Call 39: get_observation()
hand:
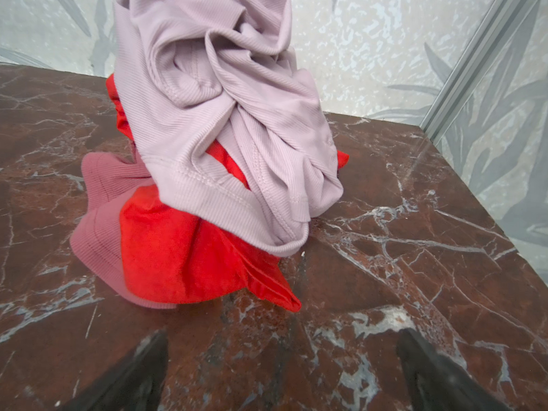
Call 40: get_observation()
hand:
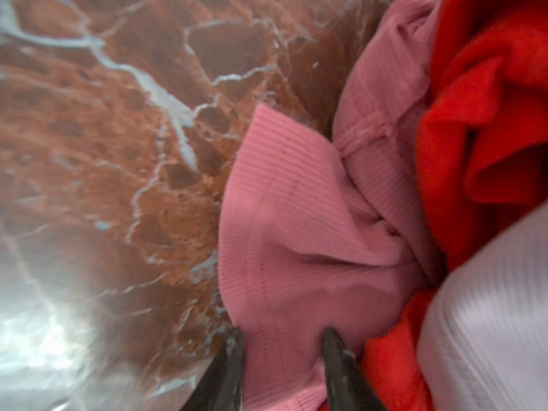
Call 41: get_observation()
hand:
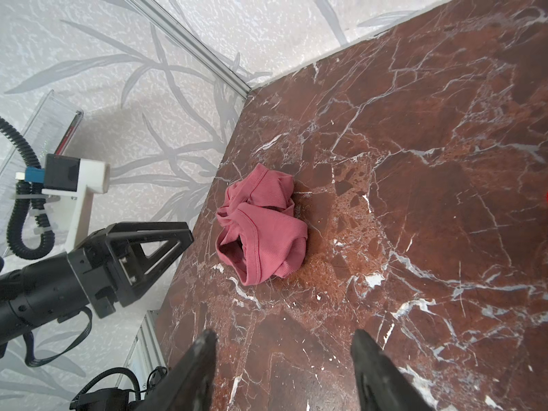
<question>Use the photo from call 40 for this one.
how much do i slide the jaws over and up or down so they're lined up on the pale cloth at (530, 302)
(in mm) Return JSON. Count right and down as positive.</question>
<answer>{"right_mm": 56, "down_mm": -47}</answer>
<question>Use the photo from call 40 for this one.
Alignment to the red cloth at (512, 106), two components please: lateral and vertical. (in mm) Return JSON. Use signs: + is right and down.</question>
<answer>{"right_mm": 49, "down_mm": -83}</answer>
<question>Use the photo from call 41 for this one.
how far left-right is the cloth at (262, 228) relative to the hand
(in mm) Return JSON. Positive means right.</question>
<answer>{"right_mm": -24}</answer>
